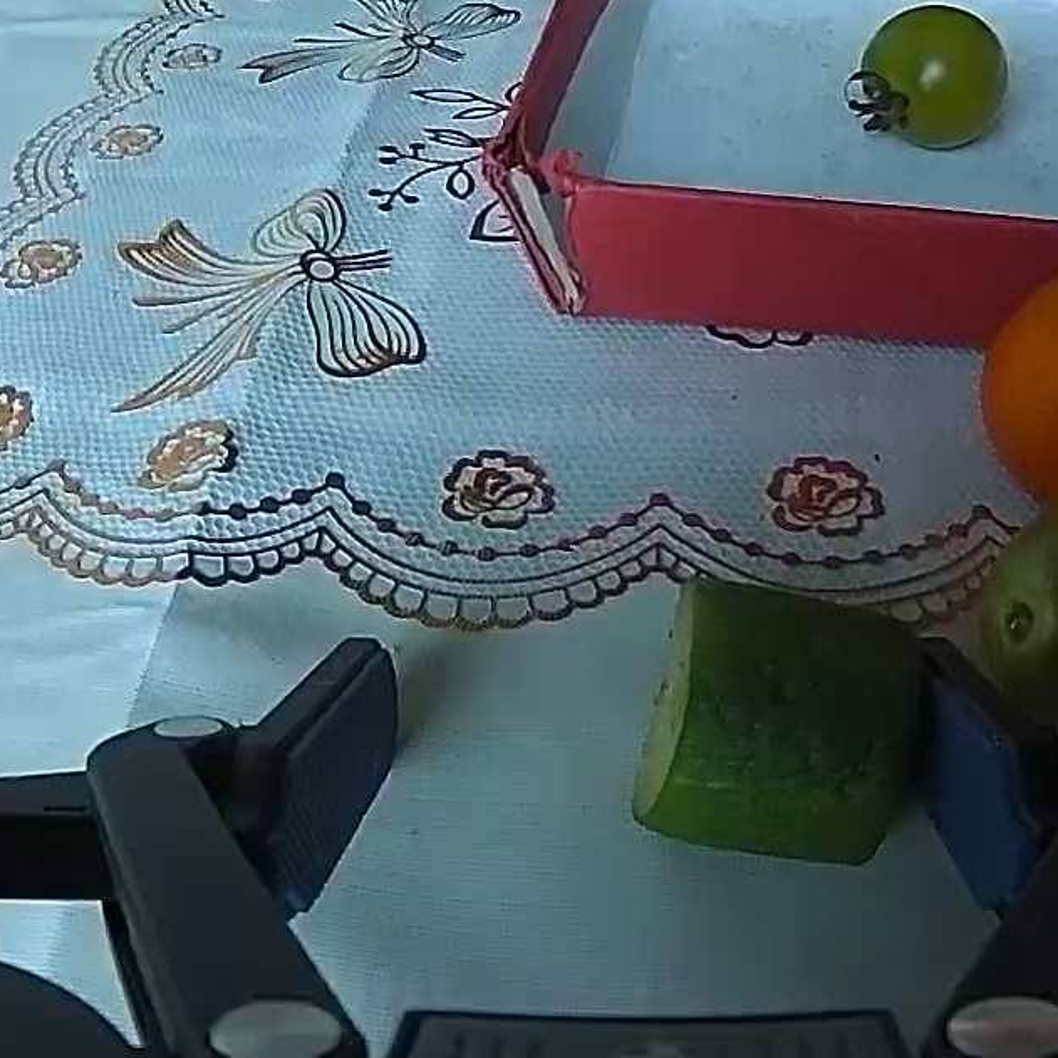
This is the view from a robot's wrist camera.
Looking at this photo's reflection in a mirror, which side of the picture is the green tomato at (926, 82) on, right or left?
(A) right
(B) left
B
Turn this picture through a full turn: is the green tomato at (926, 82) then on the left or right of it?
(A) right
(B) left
A
